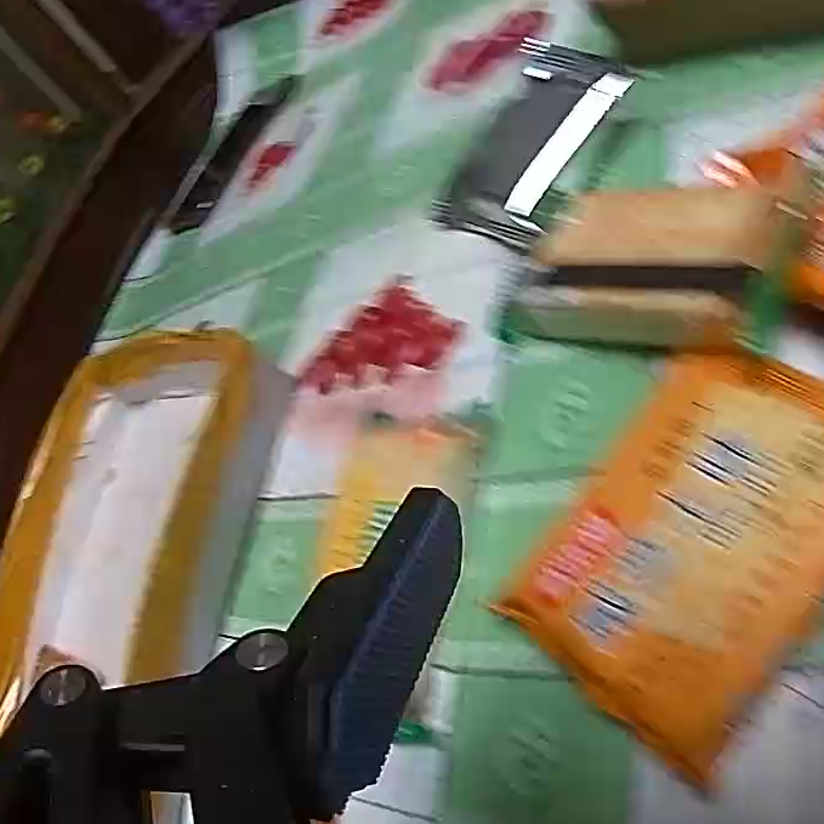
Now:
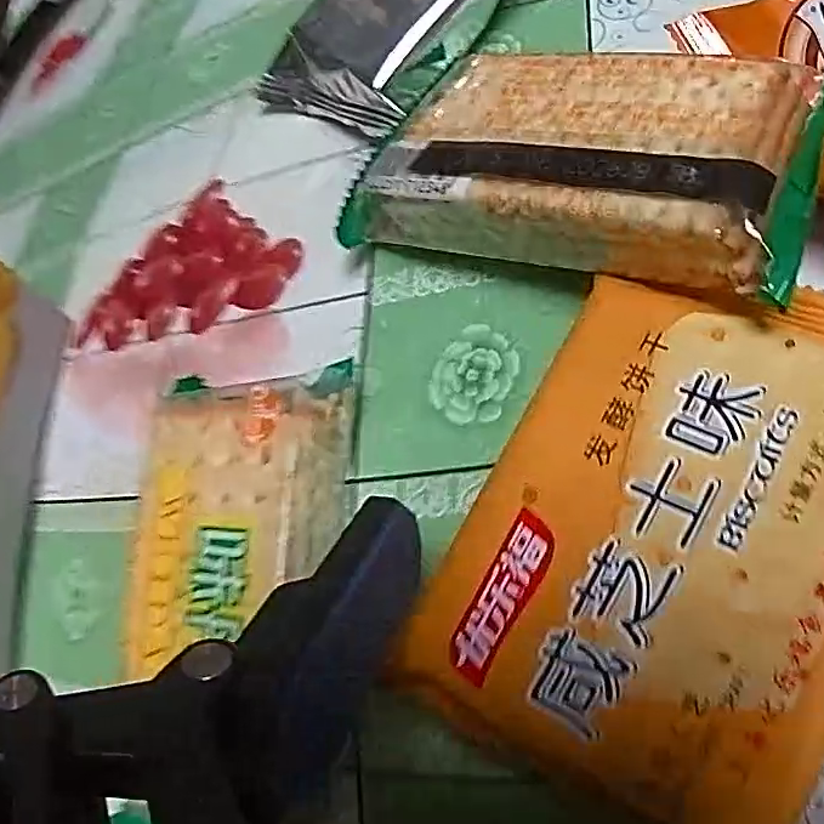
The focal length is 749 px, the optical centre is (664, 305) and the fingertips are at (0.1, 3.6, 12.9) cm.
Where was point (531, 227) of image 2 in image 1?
[607, 317]
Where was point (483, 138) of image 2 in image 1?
[582, 256]
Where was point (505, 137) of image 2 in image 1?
[599, 258]
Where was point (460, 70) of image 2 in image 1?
[575, 207]
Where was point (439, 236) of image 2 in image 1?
[553, 322]
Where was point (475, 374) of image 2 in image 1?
[572, 414]
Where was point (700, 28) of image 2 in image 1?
[731, 163]
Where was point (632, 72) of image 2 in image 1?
[677, 205]
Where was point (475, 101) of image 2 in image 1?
[582, 232]
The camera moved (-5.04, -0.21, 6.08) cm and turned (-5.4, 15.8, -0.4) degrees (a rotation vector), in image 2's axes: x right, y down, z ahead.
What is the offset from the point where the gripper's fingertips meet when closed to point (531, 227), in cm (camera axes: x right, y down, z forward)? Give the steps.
Match in image 1: (607, 317)
Lens distortion: small
Without the rotation = (607, 317) rotated by (5.4, -15.8, 0.4) degrees = (389, 243)
Parallax in x = 389 - 531 = -142 px
Pixels from centre = 389 - 664 = -275 px
Depth = (focal length · move right - pixels from centre · move ahead) / parallax = (749 · (-5.04) - (-275) · 6.08) / (-142) = (-3774.96 - (-1672)) / (-142) = -2102.96 / (-142) = 14.8 cm
Right of the camera = (x - centre x) · depth / focal length = (531 - 664) · 14.8 / 749 = -2.6 cm
Down from the camera = (y - centre y) · depth / focal length = (227 - 305) · 14.8 / 749 = -1.5 cm
Offset = (right, down, depth) - fingertips = (-2.6, -1.5, 14.8) - (0.1, 3.6, 12.9) = (-2.7, -5.1, 1.9) cm
Would the fingertips close on that exact spot? no
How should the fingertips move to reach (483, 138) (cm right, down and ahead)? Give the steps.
Match in image 1: (582, 256)
Lens distortion: small
Without the rotation = (582, 256) rotated by (5.4, -15.8, 0.4) degrees = (359, 176)
Parallax in x = 359 - 483 = -124 px
Pixels from centre = 359 - 664 = -305 px
Depth = (focal length · move right - pixels from centre · move ahead) / parallax = (749 · (-5.04) - (-305) · 6.08) / (-124) = (-3774.96 - (-1854.4)) / (-124) = -1920.56 / (-124) = 15.5 cm
Right of the camera ≈ -3.9 cm
Down from the camera ≈ -3.6 cm
Offset = (right, down, depth) - fingertips = (-3.9, -3.6, 15.5) - (0.1, 3.6, 12.9) = (-4.0, -7.2, 2.6) cm
Would the fingertips close on that exact spot? no
